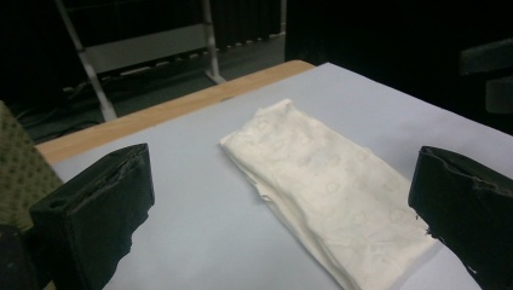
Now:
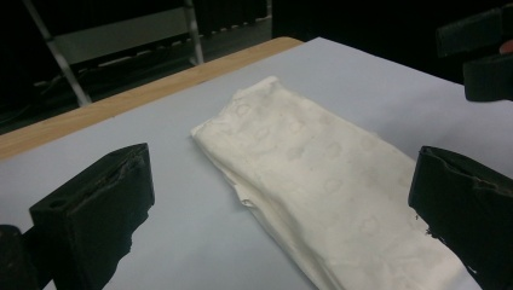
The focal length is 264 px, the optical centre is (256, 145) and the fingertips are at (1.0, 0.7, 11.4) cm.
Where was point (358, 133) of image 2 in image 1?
[354, 148]
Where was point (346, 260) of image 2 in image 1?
[339, 241]
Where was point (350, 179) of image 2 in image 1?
[346, 183]
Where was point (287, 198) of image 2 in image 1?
[297, 195]
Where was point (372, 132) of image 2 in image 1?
[365, 147]
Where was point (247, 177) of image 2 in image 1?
[266, 178]
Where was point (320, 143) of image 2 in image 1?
[323, 154]
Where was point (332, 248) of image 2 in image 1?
[329, 232]
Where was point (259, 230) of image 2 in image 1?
[273, 218]
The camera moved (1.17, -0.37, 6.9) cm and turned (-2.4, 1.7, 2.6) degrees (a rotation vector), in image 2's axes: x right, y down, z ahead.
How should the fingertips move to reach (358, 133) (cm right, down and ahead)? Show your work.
Same point in image 1: (354, 148)
Lens distortion: small
Corrected for the turn = (354, 148) rotated by (2.4, -1.7, -2.6) degrees = (345, 133)
Parallax in x = 345 - 358 = -13 px
Pixels from centre = 345 - 256 = 89 px
Depth = (focal length · move right - pixels from centre · move ahead) / parallax = (264 · 1.17 - 89 · 6.9) / (-13) = (308.88 - 614.1) / (-13) = -305.22 / (-13) = 23.5 cm
Right of the camera = (x - centre x) · depth / focal length = (358 - 256) · 23.5 / 264 = 9.1 cm
Down from the camera = (y - centre y) · depth / focal length = (133 - 145) · 23.5 / 264 = -1.1 cm
From the fingertips = (right, down, depth) - fingertips = (9.1, -1.1, 23.5) - (1.0, 0.7, 11.4) = (8.1, -1.8, 12.1) cm
If I closed now, would that point be between the fingertips? no
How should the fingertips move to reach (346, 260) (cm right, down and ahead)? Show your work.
Same point in image 1: (339, 241)
Lens distortion: small
Corrected for the turn = (339, 241) rotated by (2.4, -1.7, -2.6) degrees = (333, 224)
Parallax in y = 224 - 260 = -36 px
Pixels from centre = 224 - 145 = 79 px
Depth = (focal length · move down - pixels from centre · move ahead) / parallax = (264 · (-0.37) - 79 · 6.9) / (-36) = (-97.68 - 545.1) / (-36) = -642.78 / (-36) = 17.9 cm
Right of the camera = (x - centre x) · depth / focal length = (346 - 256) · 17.9 / 264 = 6.1 cm
Down from the camera = (y - centre y) · depth / focal length = (260 - 145) · 17.9 / 264 = 7.8 cm
From the fingertips = (right, down, depth) - fingertips = (6.1, 7.8, 17.9) - (1.0, 0.7, 11.4) = (5.1, 7.1, 6.5) cm
If I closed now, would that point be between the fingertips? no
